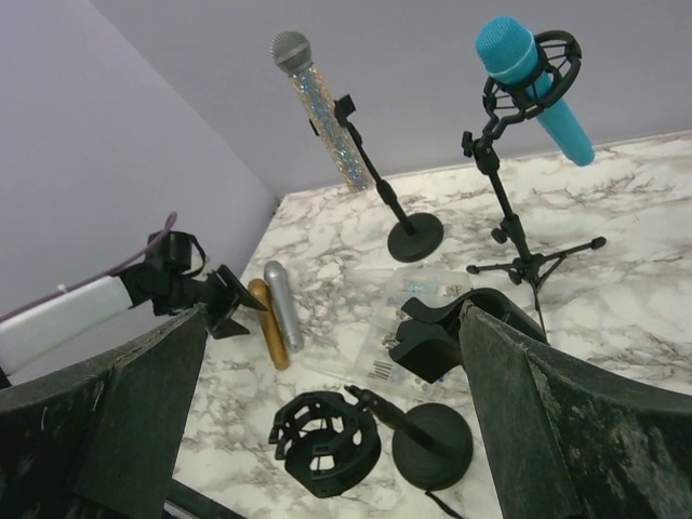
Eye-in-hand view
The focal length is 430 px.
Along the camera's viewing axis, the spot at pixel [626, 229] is 60.1cm out.
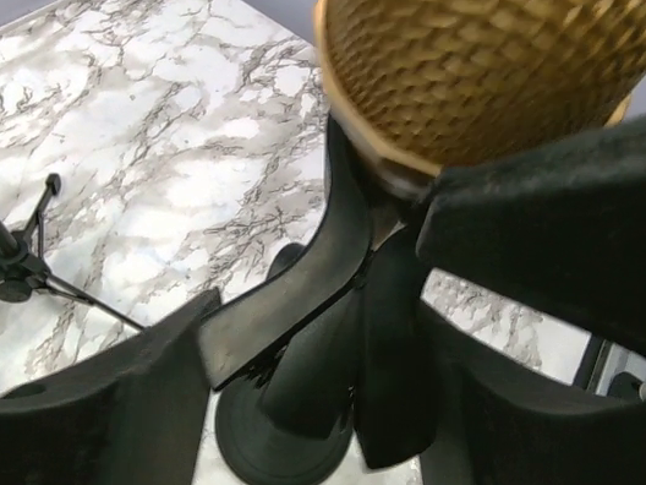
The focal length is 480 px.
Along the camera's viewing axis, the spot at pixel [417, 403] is 10.4cm out.
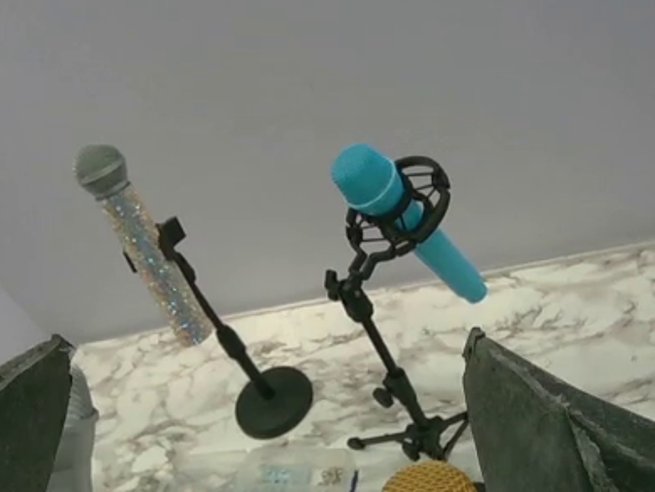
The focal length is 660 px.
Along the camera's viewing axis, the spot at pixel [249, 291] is 102.5cm out.
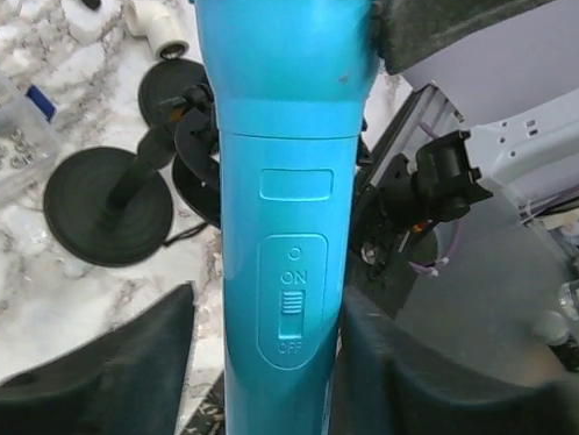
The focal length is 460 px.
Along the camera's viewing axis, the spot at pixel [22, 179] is 36.8cm out.
